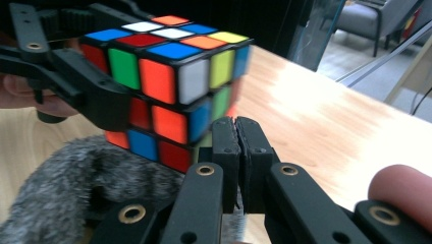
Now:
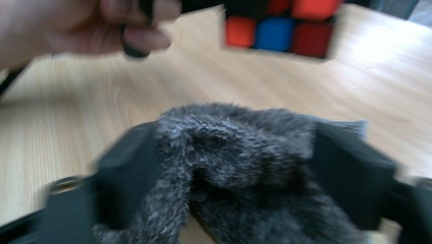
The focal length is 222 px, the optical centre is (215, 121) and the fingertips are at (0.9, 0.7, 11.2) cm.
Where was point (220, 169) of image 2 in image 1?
[114, 185]
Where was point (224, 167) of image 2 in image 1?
[118, 183]
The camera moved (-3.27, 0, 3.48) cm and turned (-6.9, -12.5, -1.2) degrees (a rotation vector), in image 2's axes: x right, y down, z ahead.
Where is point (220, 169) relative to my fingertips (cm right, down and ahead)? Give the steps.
Same point in image 1: (114, 185)
Lens distortion: small
Without the rotation = (114, 185) rotated by (6.9, 12.5, 1.2) degrees = (169, 152)
Parallax in x = 169 − 220 = -51 px
Pixels from centre = 169 − 215 = -46 px
Depth = (focal length × move right − pixels from centre × move ahead) ÷ parallax = (222 × (-3.27) − (-46) × 3.48) ÷ (-51) = (-725.94 − (-160.08)) ÷ (-51) = -565.86 ÷ (-51) = 11.1 cm
Right of the camera = (x − centre x) × depth ÷ focal length = (220 − 215) × 11.1 ÷ 222 = 0.2 cm
Down from the camera = (y − centre y) × depth ÷ focal length = (169 − 121) × 11.1 ÷ 222 = 2.4 cm
From the fingertips = (right, down, depth) − fingertips = (0.2, 2.4, 11.1) − (0.9, 0.7, 11.2) = (-0.7, 1.7, -0.1) cm
Between the fingers? maybe
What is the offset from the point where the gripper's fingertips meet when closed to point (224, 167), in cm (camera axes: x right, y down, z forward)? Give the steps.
Same point in image 1: (118, 183)
Lens distortion: small
Without the rotation = (118, 183) rotated by (6.9, 12.5, 1.2) degrees = (172, 150)
Parallax in x = 172 − 224 = -52 px
Pixels from centre = 172 − 215 = -43 px
Depth = (focal length × move right − pixels from centre × move ahead) ÷ parallax = (222 × (-3.27) − (-43) × 3.48) ÷ (-52) = (-725.94 − (-149.64)) ÷ (-52) = -576.3 ÷ (-52) = 11.1 cm
Right of the camera = (x − centre x) × depth ÷ focal length = (224 − 215) × 11.1 ÷ 222 = 0.4 cm
Down from the camera = (y − centre y) × depth ÷ focal length = (167 − 121) × 11.1 ÷ 222 = 2.3 cm
From the fingertips = (right, down, depth) − fingertips = (0.4, 2.3, 11.1) − (0.9, 0.7, 11.2) = (-0.5, 1.6, -0.1) cm
Between the fingers? maybe
